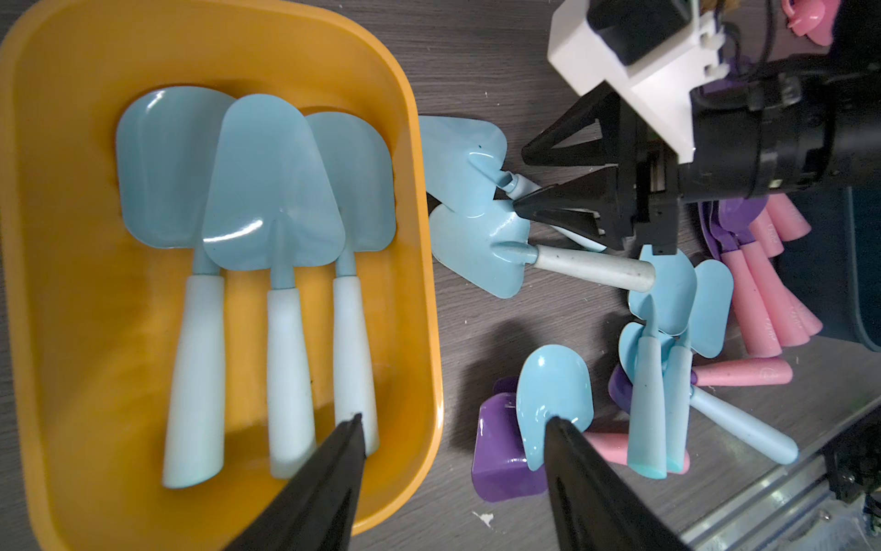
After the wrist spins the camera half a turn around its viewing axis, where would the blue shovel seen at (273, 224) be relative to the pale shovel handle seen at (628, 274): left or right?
right
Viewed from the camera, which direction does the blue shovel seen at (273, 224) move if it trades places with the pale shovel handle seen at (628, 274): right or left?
right
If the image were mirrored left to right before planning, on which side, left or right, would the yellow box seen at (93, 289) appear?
right
